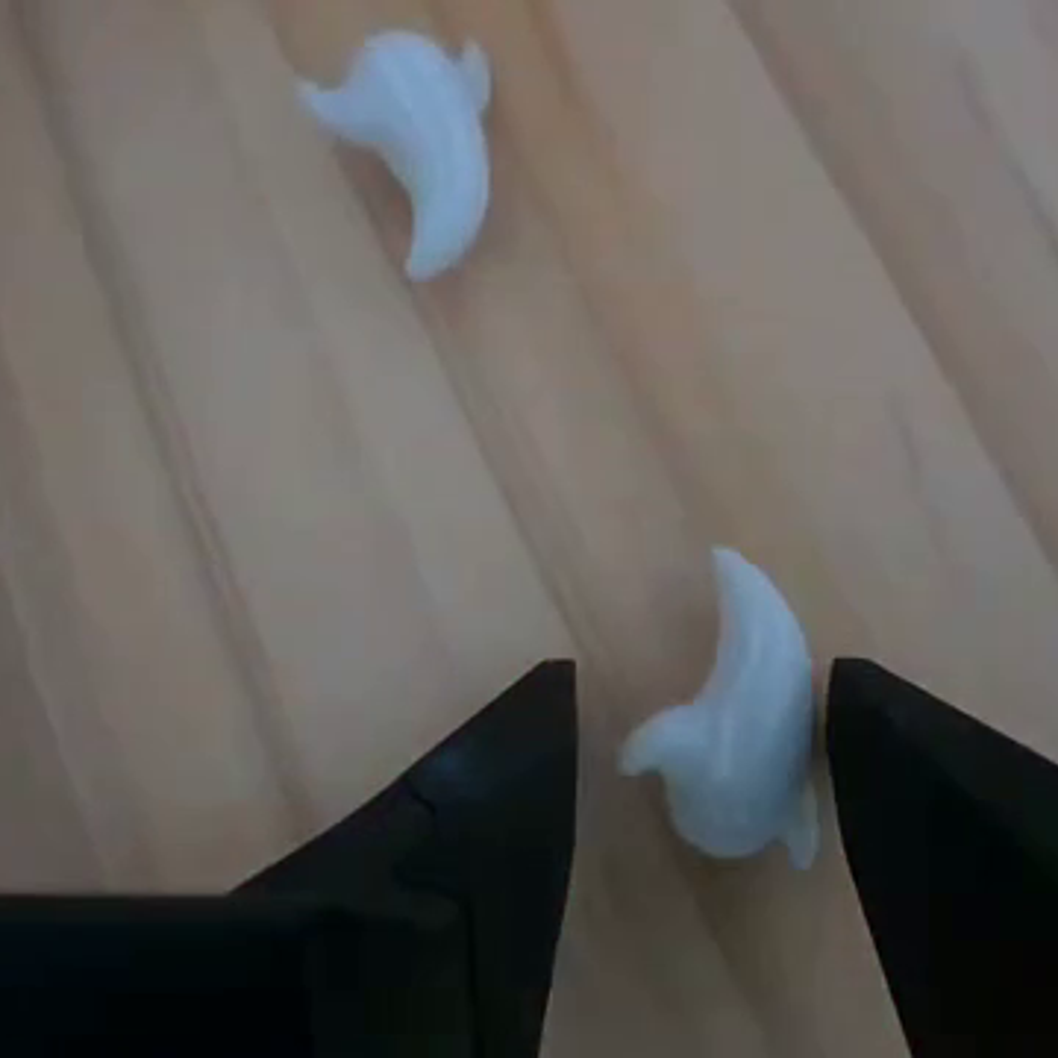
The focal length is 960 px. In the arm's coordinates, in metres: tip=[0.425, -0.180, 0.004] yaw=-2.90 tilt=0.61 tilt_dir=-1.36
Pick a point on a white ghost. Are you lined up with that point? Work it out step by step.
White ghost: pixel (739, 721)
Where the gripper would land if it went straight down: (703, 694)
Error right in the picture ~ 0.003 m
Error up in the picture ~ -0.003 m
Picture right, in the arm's axes = (cos(yaw), sin(yaw)) = (cos(-2.90), sin(-2.90)) = (-0.971, -0.239)
Picture up, in the arm's axes = (-sin(yaw), cos(yaw)) = (0.239, -0.971)
Move = error right * picture right + error up * picture up = 0.003 * (-0.971, -0.239) + (-0.003) * (0.239, -0.971) = (-0.004, 0.002) m
New position = tip + move = (0.425, -0.180) + (-0.004, 0.002) = (0.421, -0.178) m
Distance to move = sqrt((-0.004)**2 + 0.002**2) = 0.004 m
Lined up (within 0.02 m)? 0.004 < 0.02, so yes
